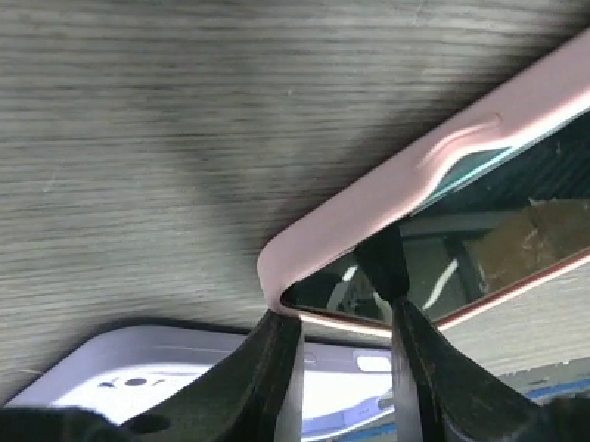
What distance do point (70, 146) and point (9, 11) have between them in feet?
0.080

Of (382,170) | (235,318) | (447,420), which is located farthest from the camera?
(235,318)

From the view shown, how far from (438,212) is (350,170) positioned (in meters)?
0.021

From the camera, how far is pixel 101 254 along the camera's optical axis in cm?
11.9

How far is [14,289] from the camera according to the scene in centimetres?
12.4

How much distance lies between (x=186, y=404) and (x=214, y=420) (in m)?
0.011

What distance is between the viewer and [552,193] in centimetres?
11.6

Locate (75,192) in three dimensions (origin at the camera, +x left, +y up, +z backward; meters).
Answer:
(0.036, 0.005, -0.101)

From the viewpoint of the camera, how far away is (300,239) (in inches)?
4.66

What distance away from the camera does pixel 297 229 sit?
0.392 feet

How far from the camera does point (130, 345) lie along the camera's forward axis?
141mm

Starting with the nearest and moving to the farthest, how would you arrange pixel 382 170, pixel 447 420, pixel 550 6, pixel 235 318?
pixel 447 420 < pixel 550 6 < pixel 382 170 < pixel 235 318

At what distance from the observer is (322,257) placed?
0.378ft

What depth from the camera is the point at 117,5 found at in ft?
0.240

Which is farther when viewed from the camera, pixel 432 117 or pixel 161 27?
pixel 432 117

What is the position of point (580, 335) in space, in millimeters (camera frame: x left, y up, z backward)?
(-139, -56, -267)

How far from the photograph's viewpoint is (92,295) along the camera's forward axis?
0.434 feet

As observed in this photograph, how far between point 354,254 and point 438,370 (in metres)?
0.036

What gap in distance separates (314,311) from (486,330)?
0.119 m

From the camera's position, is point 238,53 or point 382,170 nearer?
point 238,53

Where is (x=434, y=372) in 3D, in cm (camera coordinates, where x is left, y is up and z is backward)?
(-2.2, -2.4, -8.8)

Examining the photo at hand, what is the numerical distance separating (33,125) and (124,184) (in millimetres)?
19
